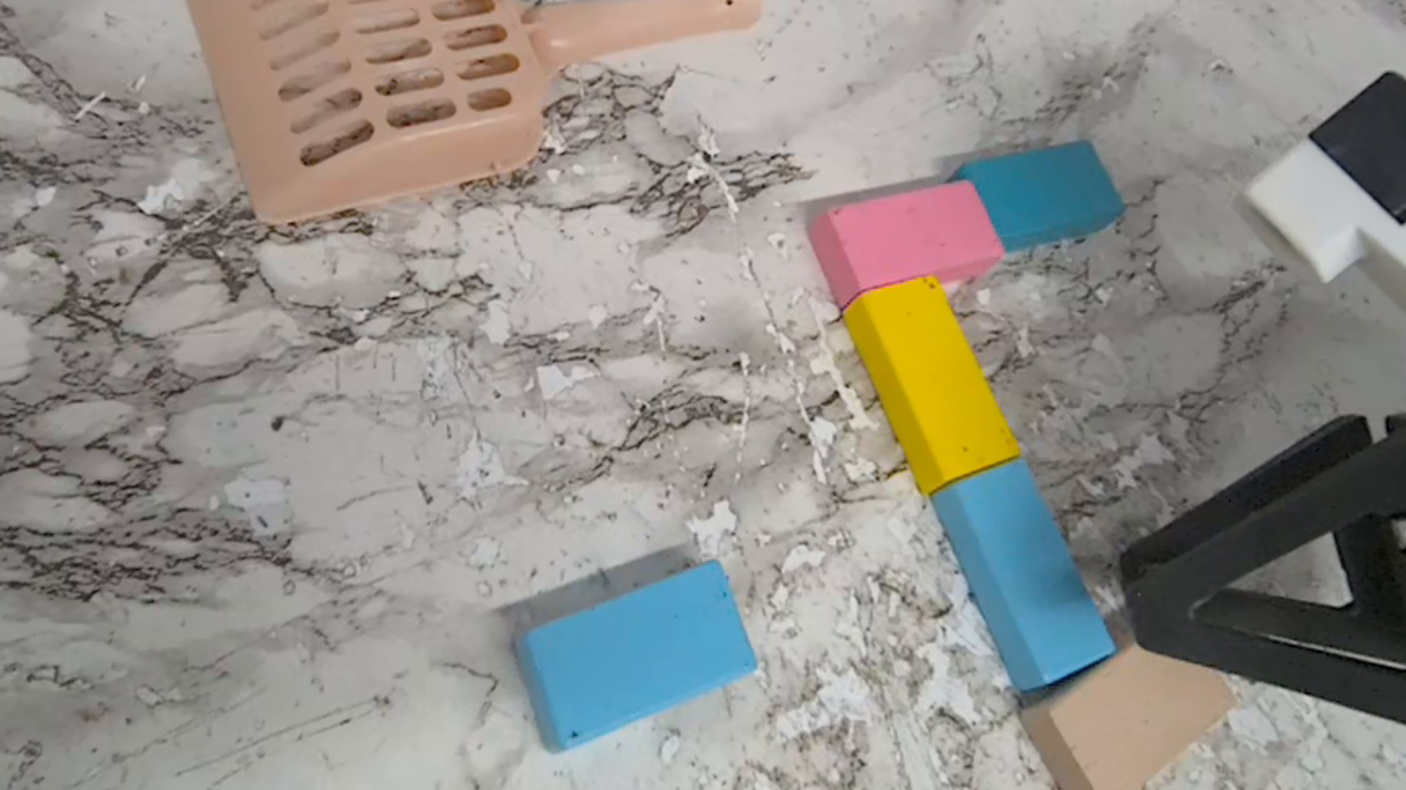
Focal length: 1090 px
### Which way, left or right in the camera view, would the light blue block at <621, 660> need to slide to close the horizontal gap with the yellow block at <946, 416>?
A) right
B) left
A

### If the wrist camera were rolled a full turn about its viewing axis before the shot, which side of the light blue block at <621, 660> would the yellow block at <946, 416> appear on, left or right?
A) right
B) left
A

### Sweeping upward from the bottom border of the picture, would the yellow block at <946, 416> be reached before the light blue block at <621, 660>?
A) no
B) yes
A

